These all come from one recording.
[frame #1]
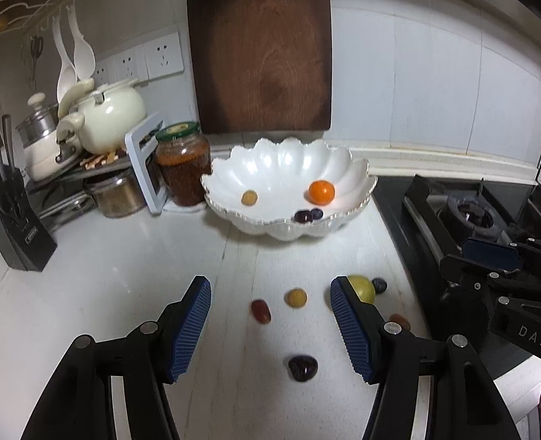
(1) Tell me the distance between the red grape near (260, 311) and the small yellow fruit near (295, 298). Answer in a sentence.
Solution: The vector from the red grape near (260, 311) to the small yellow fruit near (295, 298) has a length of 4.2 centimetres.
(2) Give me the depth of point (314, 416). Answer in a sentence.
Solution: Point (314, 416) has a depth from the camera of 17.1 centimetres.
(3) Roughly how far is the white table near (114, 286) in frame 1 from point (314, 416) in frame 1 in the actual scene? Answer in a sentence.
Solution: The segment joining the white table near (114, 286) in frame 1 and point (314, 416) in frame 1 has a length of 31.8 centimetres.
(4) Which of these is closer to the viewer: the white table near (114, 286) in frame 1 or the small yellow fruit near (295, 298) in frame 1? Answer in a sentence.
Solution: Between the white table near (114, 286) in frame 1 and the small yellow fruit near (295, 298) in frame 1, the one closer to the camera is the small yellow fruit.
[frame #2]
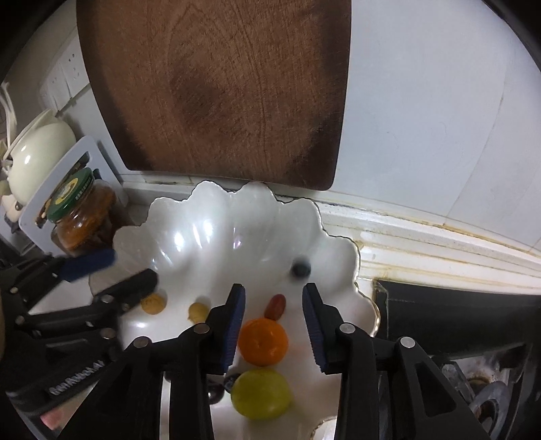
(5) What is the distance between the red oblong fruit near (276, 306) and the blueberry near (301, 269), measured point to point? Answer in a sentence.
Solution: The 3D distance between the red oblong fruit near (276, 306) and the blueberry near (301, 269) comes to 4.7 centimetres.
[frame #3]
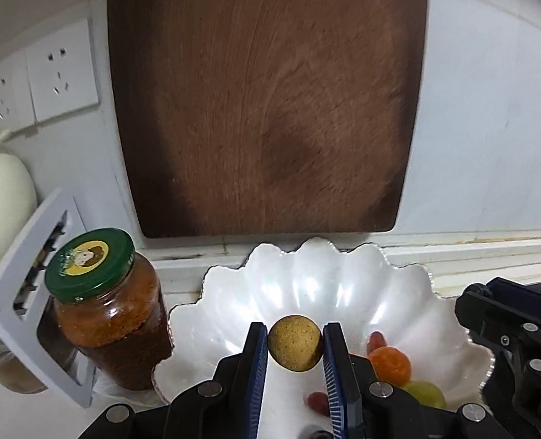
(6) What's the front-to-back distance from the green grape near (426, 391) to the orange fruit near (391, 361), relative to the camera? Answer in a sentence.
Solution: Seen from the camera, the orange fruit near (391, 361) lies further off than the green grape near (426, 391) by about 4.0 centimetres.
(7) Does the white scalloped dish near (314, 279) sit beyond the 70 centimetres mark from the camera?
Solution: No.
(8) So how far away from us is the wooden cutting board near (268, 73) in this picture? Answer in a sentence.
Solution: From the viewpoint of this photo, the wooden cutting board near (268, 73) is 23.0 centimetres away.
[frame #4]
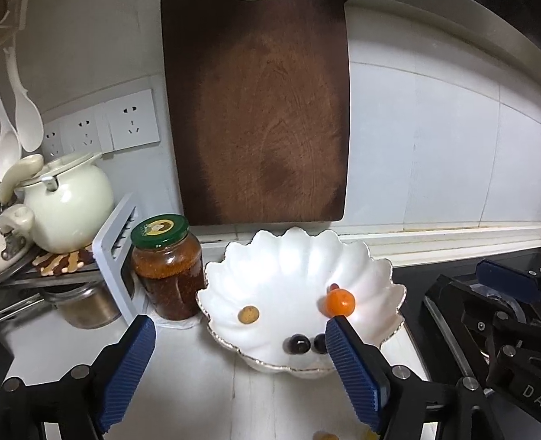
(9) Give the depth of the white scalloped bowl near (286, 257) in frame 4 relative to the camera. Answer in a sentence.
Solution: Along the camera's viewing axis, the white scalloped bowl near (286, 257) in frame 4 is 46.4 centimetres out.
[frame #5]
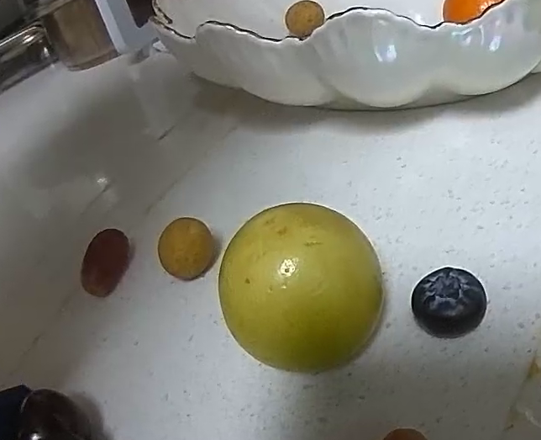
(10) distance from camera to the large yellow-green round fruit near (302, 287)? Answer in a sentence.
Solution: The z-distance from the camera to the large yellow-green round fruit near (302, 287) is 13.0 centimetres.
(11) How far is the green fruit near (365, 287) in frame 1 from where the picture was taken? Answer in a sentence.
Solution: Measured from the camera, the green fruit near (365, 287) in frame 1 is 23.7 centimetres away.
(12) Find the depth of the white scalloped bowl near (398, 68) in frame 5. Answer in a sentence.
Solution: The depth of the white scalloped bowl near (398, 68) in frame 5 is 19.3 centimetres.
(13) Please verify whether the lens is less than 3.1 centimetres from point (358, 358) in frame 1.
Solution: No.
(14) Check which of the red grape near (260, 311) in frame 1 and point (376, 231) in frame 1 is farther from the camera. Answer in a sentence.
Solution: Out of the red grape near (260, 311) in frame 1 and point (376, 231) in frame 1, the one further from the camera is point (376, 231) in frame 1.
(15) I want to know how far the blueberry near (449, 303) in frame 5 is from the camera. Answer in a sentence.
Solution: As far as I can tell, the blueberry near (449, 303) in frame 5 is 14.0 centimetres from the camera.
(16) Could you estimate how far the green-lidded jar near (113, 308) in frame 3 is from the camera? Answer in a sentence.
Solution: From the lens, the green-lidded jar near (113, 308) in frame 3 is about 20.3 centimetres away.
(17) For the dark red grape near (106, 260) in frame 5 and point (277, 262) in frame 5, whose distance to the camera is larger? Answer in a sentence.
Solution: Seen from the camera, of the dark red grape near (106, 260) in frame 5 and point (277, 262) in frame 5 the further one is the dark red grape near (106, 260) in frame 5.
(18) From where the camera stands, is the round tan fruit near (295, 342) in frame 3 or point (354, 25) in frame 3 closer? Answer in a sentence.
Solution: Depth-wise, of the round tan fruit near (295, 342) in frame 3 and point (354, 25) in frame 3, the nearer is the round tan fruit near (295, 342) in frame 3.
